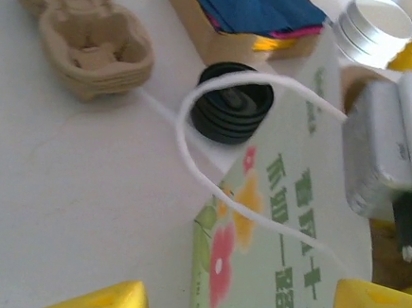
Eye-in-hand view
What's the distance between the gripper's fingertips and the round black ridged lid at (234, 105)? It's 35.1 cm.
